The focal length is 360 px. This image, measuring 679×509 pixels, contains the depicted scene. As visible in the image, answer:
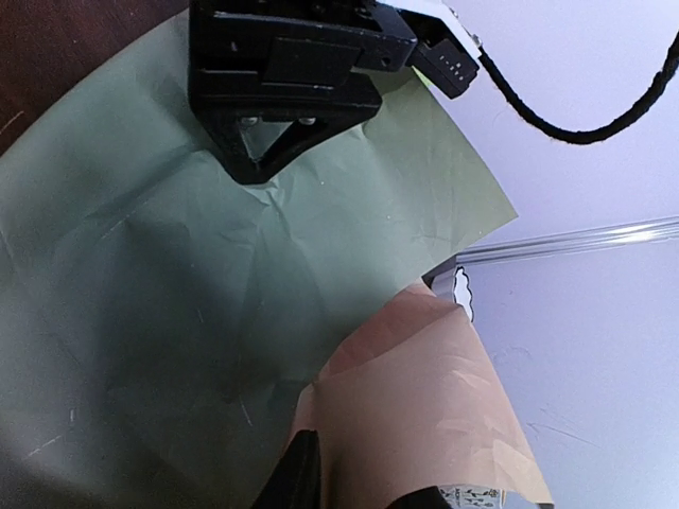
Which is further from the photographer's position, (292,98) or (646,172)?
(646,172)

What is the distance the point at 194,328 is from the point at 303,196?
91mm

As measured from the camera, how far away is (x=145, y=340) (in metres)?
0.140

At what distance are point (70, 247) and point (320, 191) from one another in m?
0.132

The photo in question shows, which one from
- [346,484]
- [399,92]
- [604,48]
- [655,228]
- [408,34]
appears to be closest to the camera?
[346,484]

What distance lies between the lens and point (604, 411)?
452 mm

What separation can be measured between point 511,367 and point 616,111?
0.496 m

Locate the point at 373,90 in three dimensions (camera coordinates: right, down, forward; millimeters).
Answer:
(11, -59, 121)

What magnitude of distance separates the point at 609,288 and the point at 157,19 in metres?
0.798

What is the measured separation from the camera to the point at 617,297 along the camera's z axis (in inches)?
22.26

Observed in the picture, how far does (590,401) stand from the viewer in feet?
1.567

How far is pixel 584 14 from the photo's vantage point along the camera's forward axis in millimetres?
365

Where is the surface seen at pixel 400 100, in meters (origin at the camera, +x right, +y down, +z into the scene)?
(0.032, -0.086, 0.190)

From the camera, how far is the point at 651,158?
0.490 meters

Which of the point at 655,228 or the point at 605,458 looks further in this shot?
the point at 655,228

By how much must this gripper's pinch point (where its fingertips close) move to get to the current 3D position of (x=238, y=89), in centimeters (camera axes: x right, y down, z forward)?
(-3.2, -10.1, 0.0)

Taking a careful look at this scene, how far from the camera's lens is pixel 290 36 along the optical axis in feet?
0.265

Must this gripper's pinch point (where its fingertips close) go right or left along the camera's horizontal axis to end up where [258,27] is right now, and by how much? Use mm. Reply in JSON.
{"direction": "left", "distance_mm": 23}

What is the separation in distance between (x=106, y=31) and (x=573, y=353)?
745 mm

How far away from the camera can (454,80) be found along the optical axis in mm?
156

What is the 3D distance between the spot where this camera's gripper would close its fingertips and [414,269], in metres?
0.135

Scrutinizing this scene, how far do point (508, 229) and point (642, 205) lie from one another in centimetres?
31.3

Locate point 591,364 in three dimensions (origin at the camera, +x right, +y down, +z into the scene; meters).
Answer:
(0.441, 0.200, 0.517)

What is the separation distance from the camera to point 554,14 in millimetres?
383

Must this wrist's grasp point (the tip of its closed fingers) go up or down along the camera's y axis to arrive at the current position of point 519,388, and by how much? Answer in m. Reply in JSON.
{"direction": "down", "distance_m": 0.188}

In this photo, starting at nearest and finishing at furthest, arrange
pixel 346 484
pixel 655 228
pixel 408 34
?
1. pixel 346 484
2. pixel 408 34
3. pixel 655 228

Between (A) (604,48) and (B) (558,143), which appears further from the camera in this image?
(B) (558,143)
